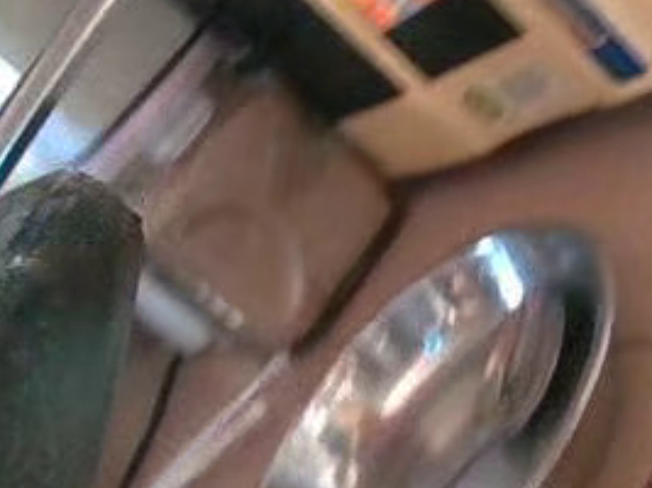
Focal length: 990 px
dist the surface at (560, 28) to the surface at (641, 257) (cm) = 9.2
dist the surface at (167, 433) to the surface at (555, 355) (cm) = 34.3
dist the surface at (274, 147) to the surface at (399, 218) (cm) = 8.1
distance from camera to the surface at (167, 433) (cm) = 59.8
